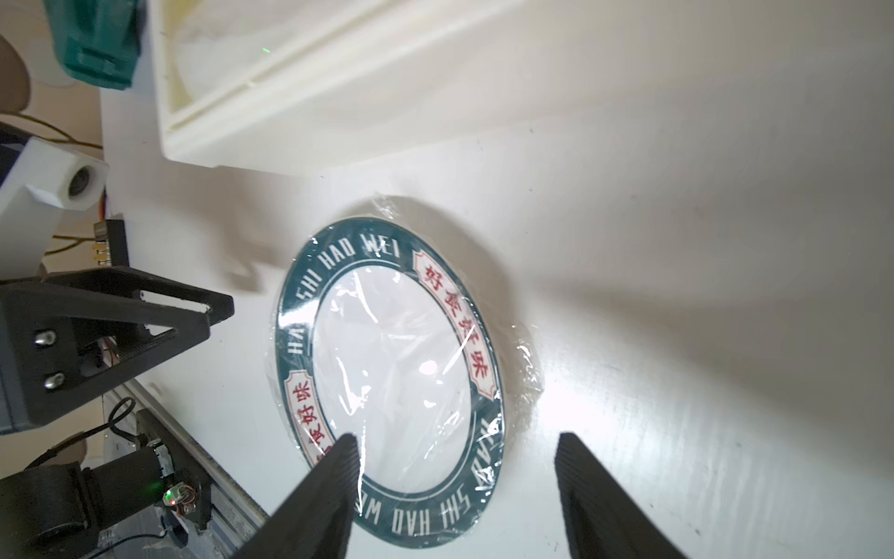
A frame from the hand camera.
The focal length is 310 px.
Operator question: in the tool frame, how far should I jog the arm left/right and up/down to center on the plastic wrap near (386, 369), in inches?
Left by 1.5in, down by 1.6in

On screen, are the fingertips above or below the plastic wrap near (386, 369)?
Below

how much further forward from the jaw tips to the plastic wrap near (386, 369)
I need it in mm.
79mm

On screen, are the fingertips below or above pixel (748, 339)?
Below

